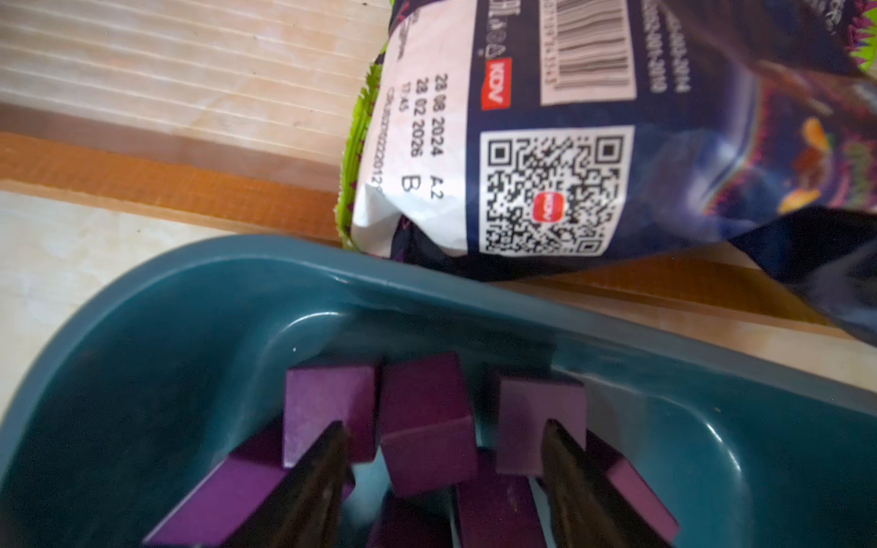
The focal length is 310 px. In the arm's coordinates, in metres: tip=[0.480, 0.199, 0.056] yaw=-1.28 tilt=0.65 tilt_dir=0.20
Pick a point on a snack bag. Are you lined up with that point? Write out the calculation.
Snack bag: pixel (569, 142)
Going straight down, the gripper lands at: (442, 438)
Offset right in the image: about 0.025 m
Offset up in the image: about 0.070 m
Image right, in the arm's axes = (cos(yaw), sin(yaw)) = (cos(-1.28), sin(-1.28)) = (0.287, -0.958)
Image up, in the arm's axes = (-sin(yaw), cos(yaw)) = (0.958, 0.287)
Move = offset right * image right + offset up * image up = 0.025 * (0.287, -0.958) + 0.070 * (0.958, 0.287) = (0.074, -0.004) m
New position = tip + move = (0.480, 0.199) + (0.074, -0.004) = (0.554, 0.195) m
Length of the move = sqrt(0.074^2 + (-0.004)^2) = 0.074 m
Lined up (within 0.02 m)? 0.074 >= 0.02, so no
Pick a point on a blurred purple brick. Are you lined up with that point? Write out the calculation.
Blurred purple brick: pixel (427, 417)
Going straight down, the gripper lands at: (442, 438)
Offset right in the image: about -0.005 m
Offset up in the image: about 0.008 m
Image right, in the arm's axes = (cos(yaw), sin(yaw)) = (cos(-1.28), sin(-1.28)) = (0.287, -0.958)
Image up, in the arm's axes = (-sin(yaw), cos(yaw)) = (0.958, 0.287)
Move = offset right * image right + offset up * image up = -0.005 * (0.287, -0.958) + 0.008 * (0.958, 0.287) = (0.006, 0.007) m
New position = tip + move = (0.480, 0.199) + (0.006, 0.007) = (0.486, 0.206) m
Length of the move = sqrt(0.006^2 + 0.007^2) = 0.009 m
Lined up (within 0.02 m)? 0.009 < 0.02, so yes
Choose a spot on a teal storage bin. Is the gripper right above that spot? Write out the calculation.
Teal storage bin: pixel (190, 308)
Going straight down, the gripper lands at: (442, 438)
Offset right in the image: about -0.068 m
Offset up in the image: about 0.036 m
Image right, in the arm's axes = (cos(yaw), sin(yaw)) = (cos(-1.28), sin(-1.28)) = (0.287, -0.958)
Image up, in the arm's axes = (-sin(yaw), cos(yaw)) = (0.958, 0.287)
Move = offset right * image right + offset up * image up = -0.068 * (0.287, -0.958) + 0.036 * (0.958, 0.287) = (0.015, 0.075) m
New position = tip + move = (0.480, 0.199) + (0.015, 0.075) = (0.495, 0.274) m
Length of the move = sqrt(0.015^2 + 0.075^2) = 0.076 m
Lined up (within 0.02 m)? 0.076 >= 0.02, so no
